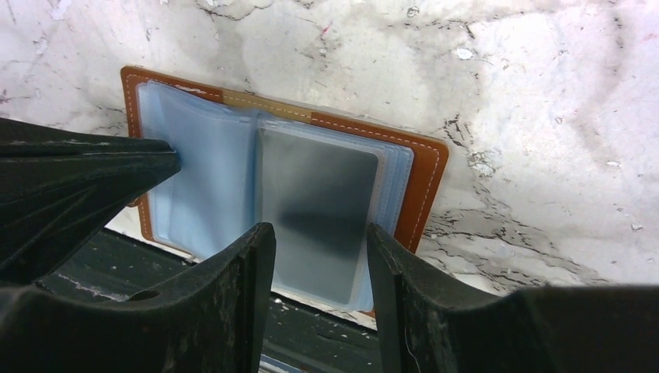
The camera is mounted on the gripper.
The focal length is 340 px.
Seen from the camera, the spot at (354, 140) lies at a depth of 142 mm.
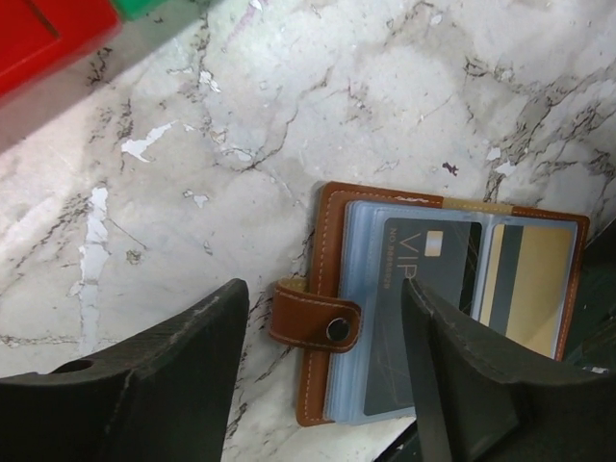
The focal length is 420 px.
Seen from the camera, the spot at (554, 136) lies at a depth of 204 mm.
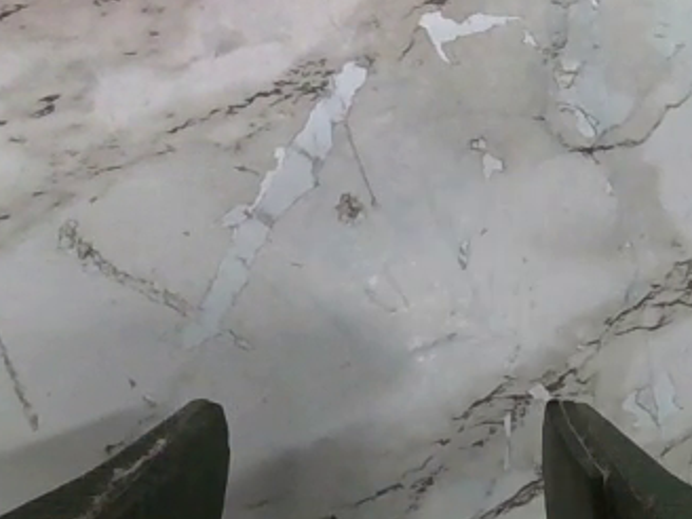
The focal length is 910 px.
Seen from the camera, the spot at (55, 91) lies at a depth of 155 mm.
